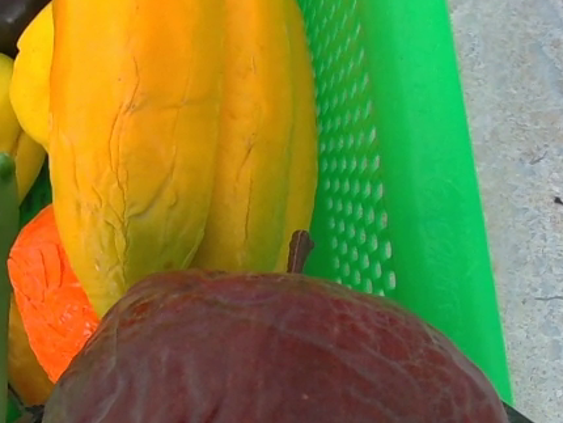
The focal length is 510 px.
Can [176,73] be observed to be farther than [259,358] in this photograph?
Yes

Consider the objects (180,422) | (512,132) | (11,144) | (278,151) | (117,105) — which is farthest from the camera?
(512,132)

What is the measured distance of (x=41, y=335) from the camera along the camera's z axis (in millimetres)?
112

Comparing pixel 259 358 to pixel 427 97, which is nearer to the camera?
pixel 259 358

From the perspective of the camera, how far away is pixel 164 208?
0.328 feet

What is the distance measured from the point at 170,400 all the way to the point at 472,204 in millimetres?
76

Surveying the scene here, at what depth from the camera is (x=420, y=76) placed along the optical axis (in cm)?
11.4

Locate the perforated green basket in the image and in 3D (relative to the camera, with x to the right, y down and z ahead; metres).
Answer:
[392, 111], at (0.025, -0.022, 0.117)

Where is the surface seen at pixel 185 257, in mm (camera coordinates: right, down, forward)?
(-20, 10, 105)

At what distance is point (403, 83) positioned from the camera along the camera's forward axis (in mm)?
115

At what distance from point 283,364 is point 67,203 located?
0.187 ft

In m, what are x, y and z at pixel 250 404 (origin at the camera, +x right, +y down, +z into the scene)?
(-0.004, 0.023, 0.060)

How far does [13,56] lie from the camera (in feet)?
0.596

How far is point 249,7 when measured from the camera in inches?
4.77

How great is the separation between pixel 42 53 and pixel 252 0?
0.244 ft

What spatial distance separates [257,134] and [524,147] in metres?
0.139

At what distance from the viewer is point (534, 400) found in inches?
7.50

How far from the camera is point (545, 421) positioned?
18.9 cm
